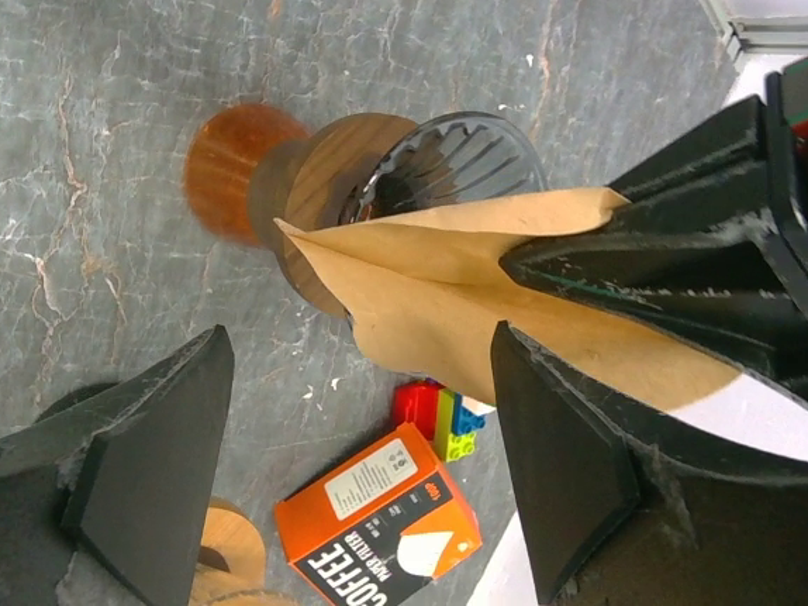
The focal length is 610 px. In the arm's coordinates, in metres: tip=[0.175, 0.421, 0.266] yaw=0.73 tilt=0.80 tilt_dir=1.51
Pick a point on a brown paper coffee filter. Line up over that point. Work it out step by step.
Brown paper coffee filter: at (408, 271)
Where the gripper would land: (98, 170)
Gap right in the picture ≈ 0.035 m
Gap up in the picture ≈ 0.002 m
Picture right, in the arm's axes = (cos(yaw), sin(yaw)) = (cos(0.73), sin(0.73)) = (0.745, 0.667)
Picture up, in the arm's axes = (-sin(yaw), cos(yaw)) = (-0.667, 0.745)
Move = gap right * picture right + gap up * picture up = 0.035 * (0.745, 0.667) + 0.002 * (-0.667, 0.745) = (0.025, 0.025) m
Goal = tip + move = (0.175, 0.421) + (0.025, 0.025) = (0.200, 0.446) m
Distance to move = sqrt(0.025^2 + 0.025^2) = 0.035 m
Lined up before the move (within 0.02 m)? 0.035 >= 0.02, so no
